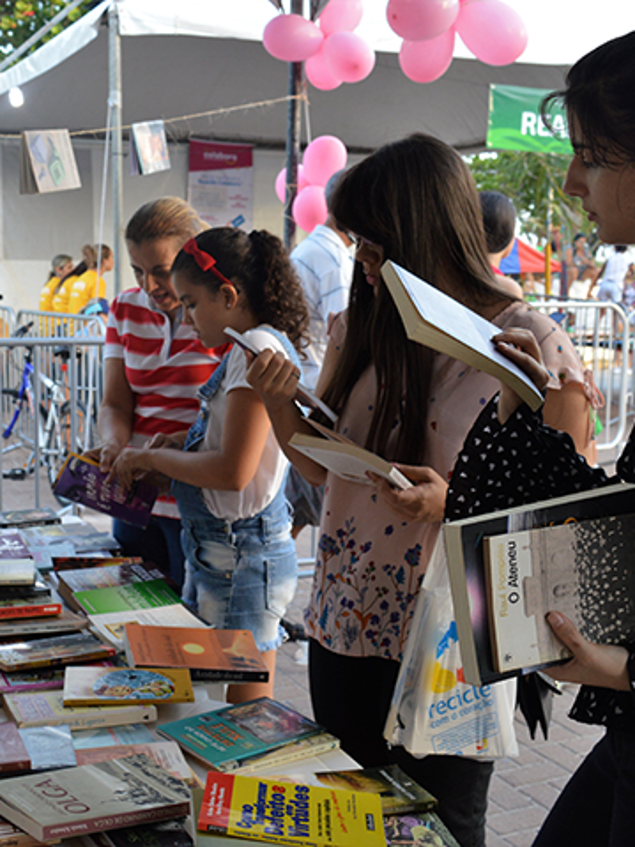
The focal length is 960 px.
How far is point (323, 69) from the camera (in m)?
6.06
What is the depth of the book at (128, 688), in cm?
168.1
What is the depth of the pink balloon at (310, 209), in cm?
652.0
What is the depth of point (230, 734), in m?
1.55
